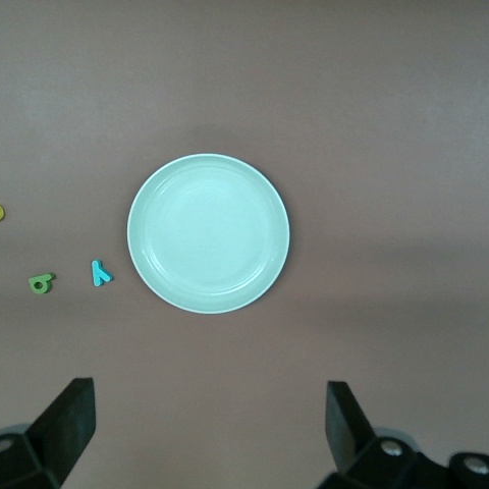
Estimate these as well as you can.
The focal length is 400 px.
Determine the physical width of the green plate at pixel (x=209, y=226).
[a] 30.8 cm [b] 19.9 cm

[b]

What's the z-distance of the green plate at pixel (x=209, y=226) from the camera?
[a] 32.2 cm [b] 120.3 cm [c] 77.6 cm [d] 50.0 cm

[d]

